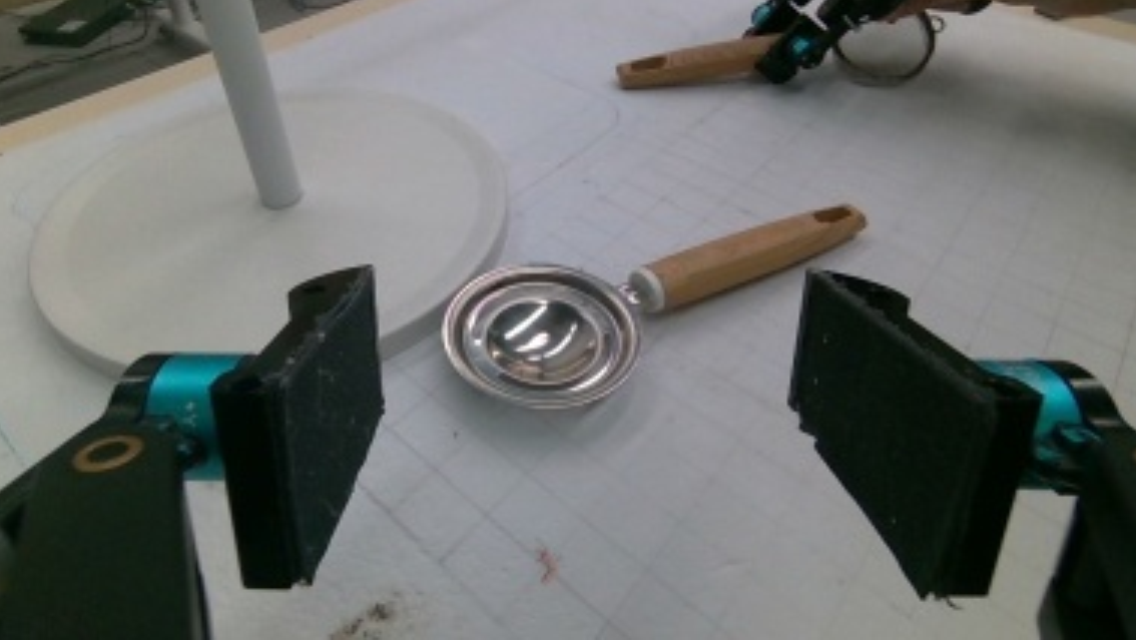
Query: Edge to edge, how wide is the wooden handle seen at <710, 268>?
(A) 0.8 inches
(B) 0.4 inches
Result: A
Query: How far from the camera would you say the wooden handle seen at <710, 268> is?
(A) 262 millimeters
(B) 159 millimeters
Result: A
